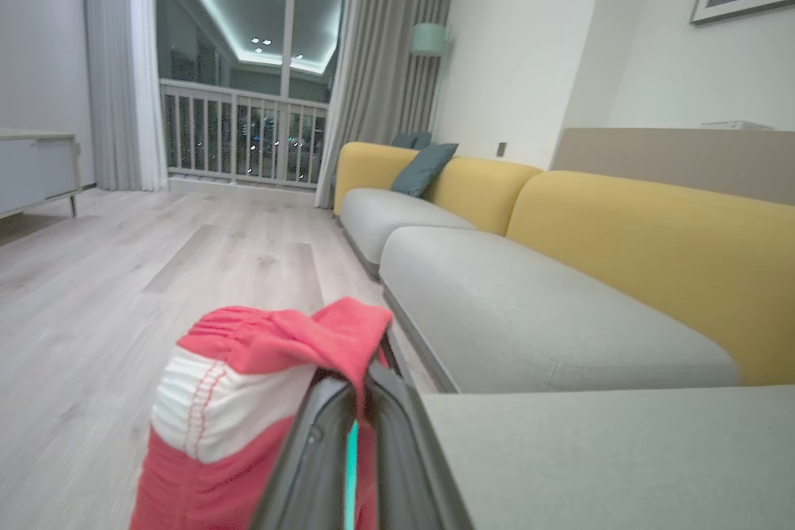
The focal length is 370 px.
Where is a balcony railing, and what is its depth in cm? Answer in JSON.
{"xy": [244, 135], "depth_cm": 407.0}
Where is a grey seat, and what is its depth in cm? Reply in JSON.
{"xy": [377, 210], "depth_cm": 201.9}
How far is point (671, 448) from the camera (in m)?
0.430
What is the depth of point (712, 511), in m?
0.339
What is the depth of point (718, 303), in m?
0.901
